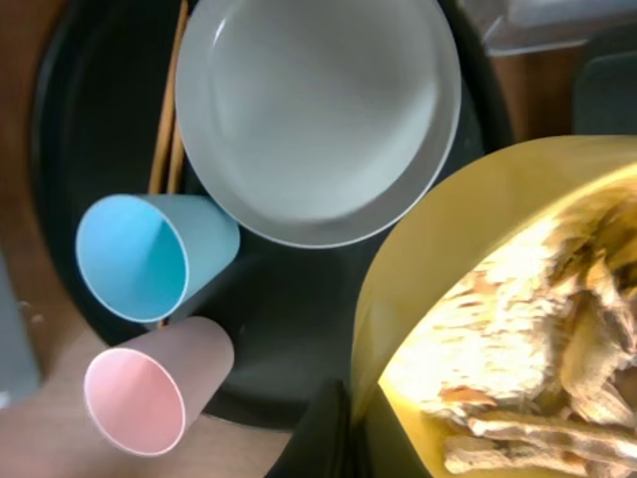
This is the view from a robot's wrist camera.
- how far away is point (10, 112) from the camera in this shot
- About 39.5cm
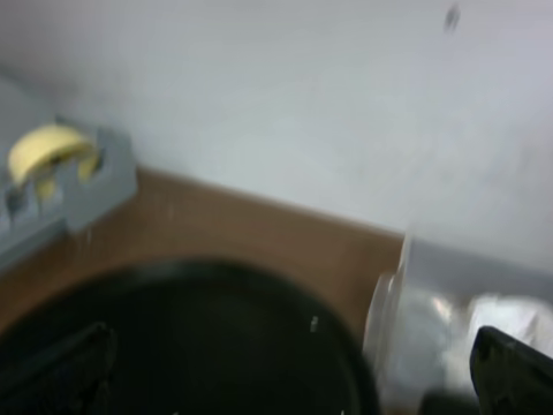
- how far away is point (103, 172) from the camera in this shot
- About 58.0cm
